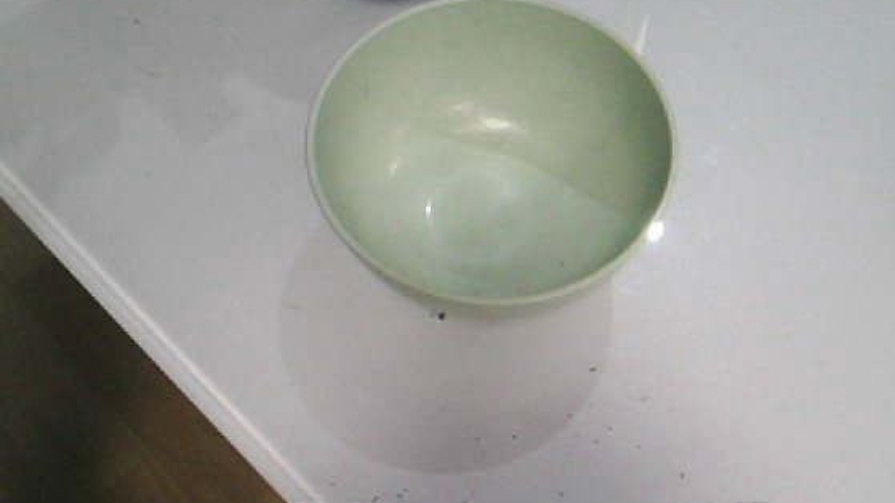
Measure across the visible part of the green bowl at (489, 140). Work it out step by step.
True size ~ 12.8 cm
Opposite edges: (308, 150), (671, 150)
Size in the image = 671 - 308 = 363 px
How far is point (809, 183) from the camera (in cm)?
35.8
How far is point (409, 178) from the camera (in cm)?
32.4
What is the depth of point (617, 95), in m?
0.309
